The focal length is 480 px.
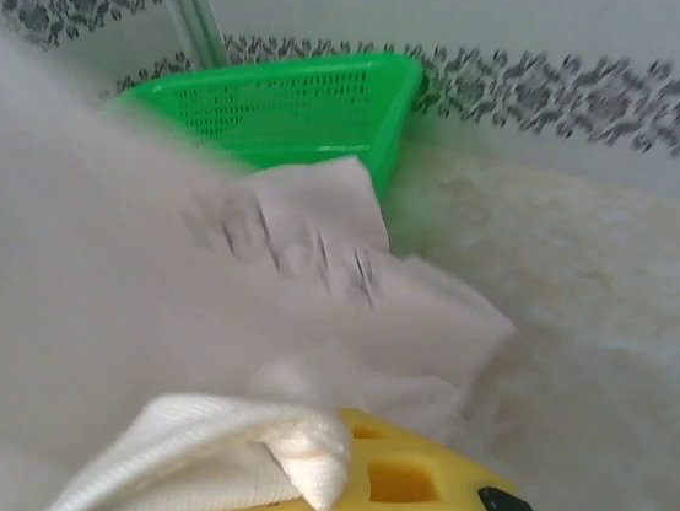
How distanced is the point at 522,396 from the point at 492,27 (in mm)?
297

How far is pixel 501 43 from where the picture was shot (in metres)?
0.41

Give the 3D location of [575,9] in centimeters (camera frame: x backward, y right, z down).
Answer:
(-35.5, 17.2, -18.0)

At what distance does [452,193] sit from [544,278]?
5.11 inches

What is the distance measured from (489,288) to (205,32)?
0.53m

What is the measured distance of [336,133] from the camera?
0.53 m

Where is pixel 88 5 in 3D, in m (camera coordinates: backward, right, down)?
(-0.552, -0.296, -0.295)

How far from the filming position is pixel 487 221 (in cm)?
40.9

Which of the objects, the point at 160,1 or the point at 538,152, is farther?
the point at 160,1

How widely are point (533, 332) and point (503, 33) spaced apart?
247 millimetres

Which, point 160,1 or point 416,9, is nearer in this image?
point 416,9

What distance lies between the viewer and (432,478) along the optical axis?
0.224 feet

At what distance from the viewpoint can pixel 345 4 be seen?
0.49 metres

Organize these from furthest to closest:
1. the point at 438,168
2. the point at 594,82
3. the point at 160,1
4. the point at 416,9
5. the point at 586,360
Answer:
the point at 160,1
the point at 438,168
the point at 416,9
the point at 594,82
the point at 586,360

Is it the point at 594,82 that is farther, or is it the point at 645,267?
the point at 594,82

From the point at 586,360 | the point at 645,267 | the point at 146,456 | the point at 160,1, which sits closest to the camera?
the point at 146,456

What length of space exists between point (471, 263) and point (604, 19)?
198 millimetres

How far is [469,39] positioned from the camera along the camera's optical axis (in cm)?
42.4

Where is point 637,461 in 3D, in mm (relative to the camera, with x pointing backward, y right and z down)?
(-248, 150, 104)

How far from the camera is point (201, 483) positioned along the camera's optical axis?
0.206 ft

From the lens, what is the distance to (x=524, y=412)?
27.9 cm

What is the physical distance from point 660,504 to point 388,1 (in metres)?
0.43

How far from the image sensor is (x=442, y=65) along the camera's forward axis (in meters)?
0.46
